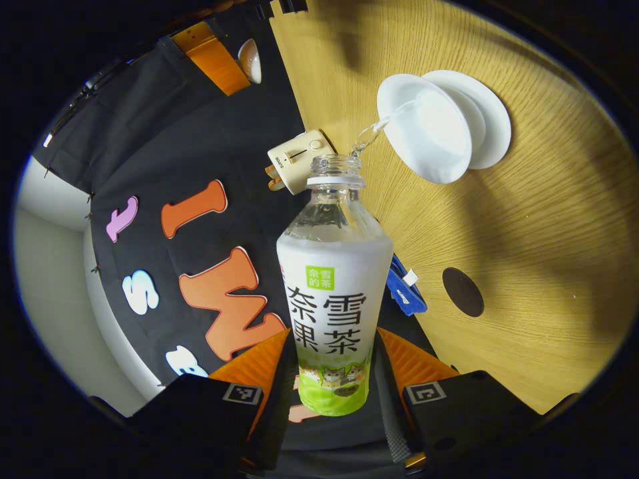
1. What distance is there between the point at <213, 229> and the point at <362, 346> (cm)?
74.9
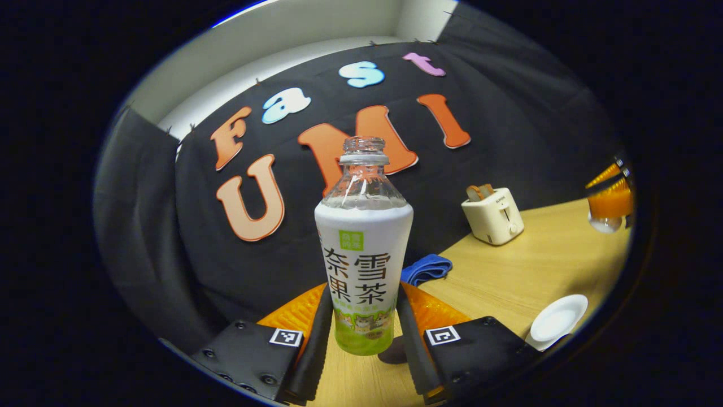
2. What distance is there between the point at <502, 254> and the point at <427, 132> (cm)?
50.1
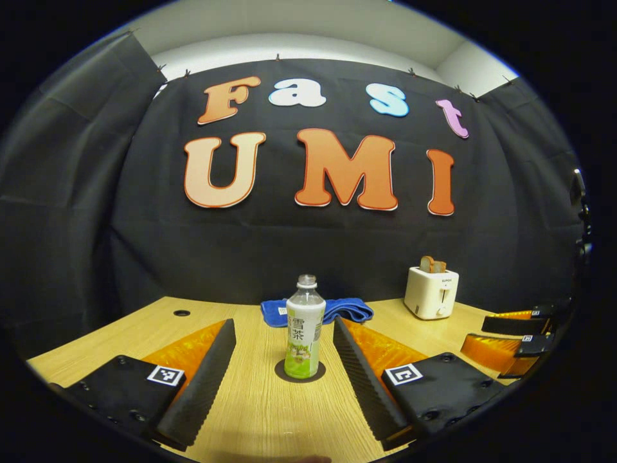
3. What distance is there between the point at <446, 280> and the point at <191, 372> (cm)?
63.3
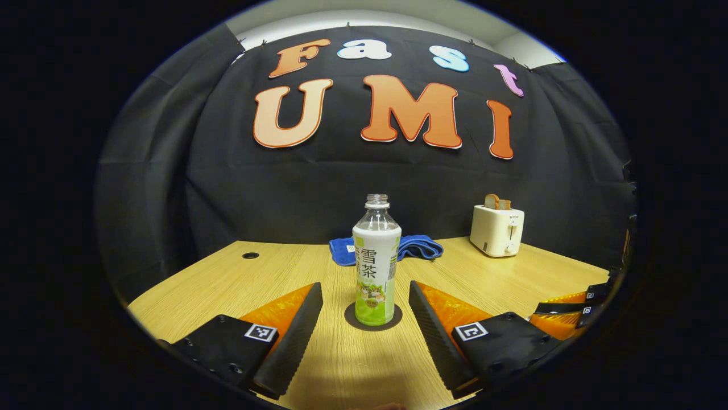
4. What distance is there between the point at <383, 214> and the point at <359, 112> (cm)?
50.6
